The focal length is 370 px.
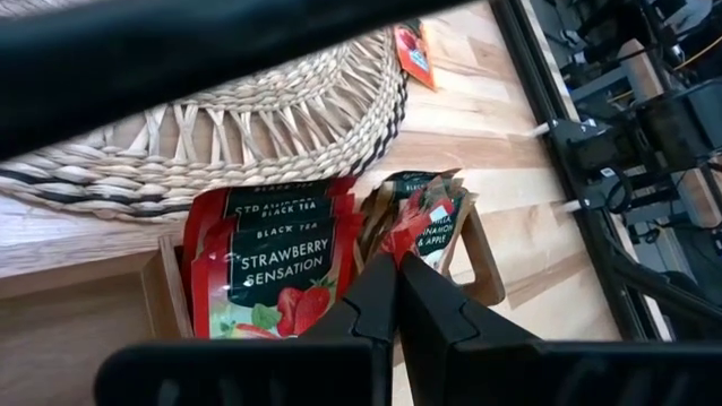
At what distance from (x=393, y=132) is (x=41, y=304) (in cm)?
22.9

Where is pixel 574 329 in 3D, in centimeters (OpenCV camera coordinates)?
(22.8, 13.5, 38.6)

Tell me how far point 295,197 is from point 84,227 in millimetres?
87

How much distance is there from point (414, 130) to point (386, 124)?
3.7 centimetres

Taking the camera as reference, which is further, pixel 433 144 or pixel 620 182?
pixel 620 182

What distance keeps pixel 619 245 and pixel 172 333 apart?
51.9 cm

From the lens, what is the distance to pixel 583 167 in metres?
0.468

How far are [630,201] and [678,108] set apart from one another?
12.4 centimetres

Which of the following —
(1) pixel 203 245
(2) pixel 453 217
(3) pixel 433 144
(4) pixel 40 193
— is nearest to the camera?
(1) pixel 203 245

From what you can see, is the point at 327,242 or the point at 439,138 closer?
the point at 327,242

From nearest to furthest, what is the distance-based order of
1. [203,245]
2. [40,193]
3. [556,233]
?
1. [203,245]
2. [40,193]
3. [556,233]

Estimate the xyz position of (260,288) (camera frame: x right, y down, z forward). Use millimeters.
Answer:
(-35, 30, 129)

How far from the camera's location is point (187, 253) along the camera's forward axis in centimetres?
11.8

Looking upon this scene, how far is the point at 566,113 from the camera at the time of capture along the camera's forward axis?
529 mm

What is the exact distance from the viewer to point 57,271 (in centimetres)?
13.4

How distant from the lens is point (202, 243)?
11.7cm

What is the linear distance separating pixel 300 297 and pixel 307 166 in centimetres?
10.1

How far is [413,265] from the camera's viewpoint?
94 mm

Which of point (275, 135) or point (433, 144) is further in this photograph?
point (433, 144)

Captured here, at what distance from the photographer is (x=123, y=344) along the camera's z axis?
0.137m

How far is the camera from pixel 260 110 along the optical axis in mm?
214

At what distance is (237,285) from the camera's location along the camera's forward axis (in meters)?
0.124

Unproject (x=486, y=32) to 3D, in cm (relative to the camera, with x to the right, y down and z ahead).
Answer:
(16.8, -22.9, 48.9)
